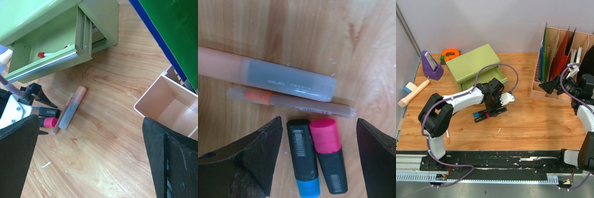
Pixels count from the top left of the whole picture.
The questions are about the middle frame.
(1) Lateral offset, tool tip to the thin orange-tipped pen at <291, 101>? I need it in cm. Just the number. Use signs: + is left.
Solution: +2.5
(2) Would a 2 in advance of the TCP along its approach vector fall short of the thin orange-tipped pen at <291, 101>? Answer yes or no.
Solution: No
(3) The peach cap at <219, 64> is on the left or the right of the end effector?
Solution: left
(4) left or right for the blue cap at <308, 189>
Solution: left
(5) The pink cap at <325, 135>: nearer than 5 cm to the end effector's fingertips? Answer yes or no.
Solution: Yes
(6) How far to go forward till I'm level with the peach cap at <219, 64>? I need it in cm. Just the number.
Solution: 3.1
